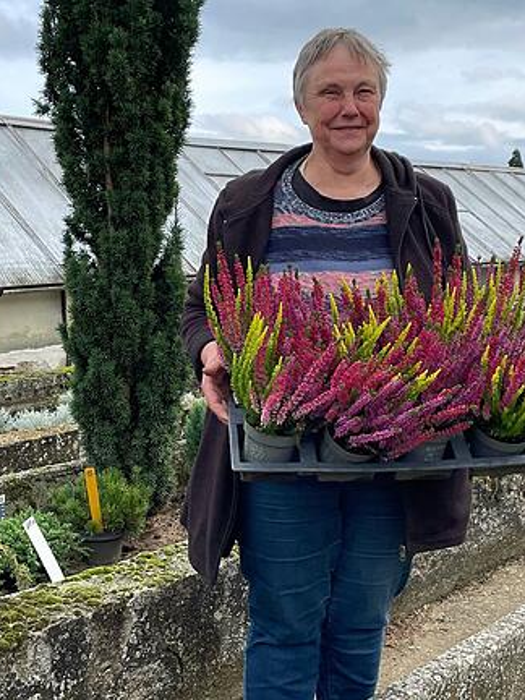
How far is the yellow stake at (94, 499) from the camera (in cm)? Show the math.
Opposite edges: (88, 465), (98, 532)
Physical size ≈ 27.5 cm
Size in pixels = sqrt((98 - 88)^2 + (532 - 465)^2) = 68 px
Focal length ≈ 930 px
Depth = focal length * physical size / size in pixels = 930 * 27.5 / 68 = 376.1 cm
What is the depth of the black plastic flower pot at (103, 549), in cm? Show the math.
Opposite edges: (83, 543), (123, 543)
Physical size ≈ 16.0 cm
Size in pixels = 123 - 83 = 40 px
Depth = focal length * physical size / size in pixels = 930 * 16.0 / 40 = 372.0 cm
